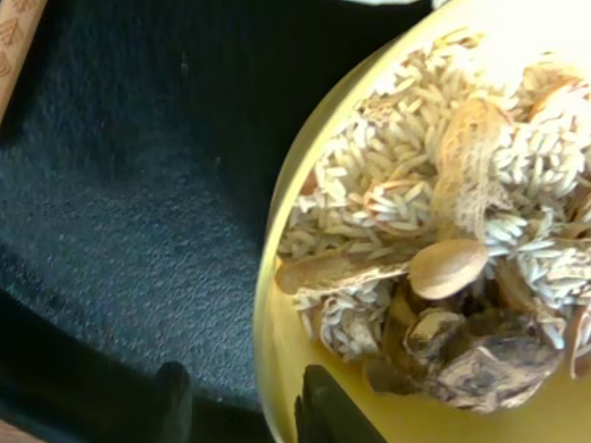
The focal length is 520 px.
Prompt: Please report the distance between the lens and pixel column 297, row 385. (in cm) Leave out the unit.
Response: 10.4

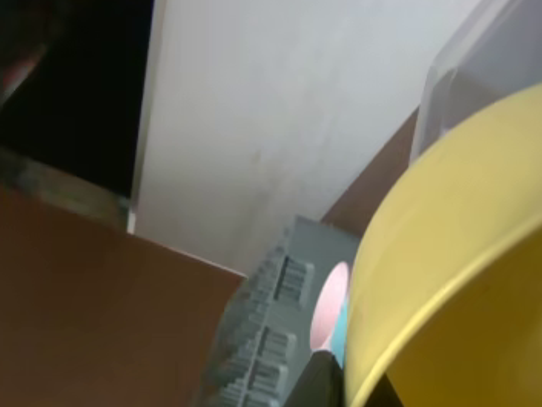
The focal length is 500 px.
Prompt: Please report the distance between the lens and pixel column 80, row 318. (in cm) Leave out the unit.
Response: 110.8

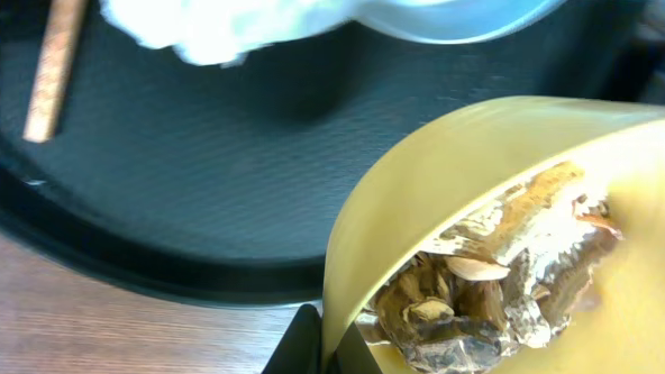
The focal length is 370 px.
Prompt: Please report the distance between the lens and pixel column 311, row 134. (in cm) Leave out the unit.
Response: 19.3

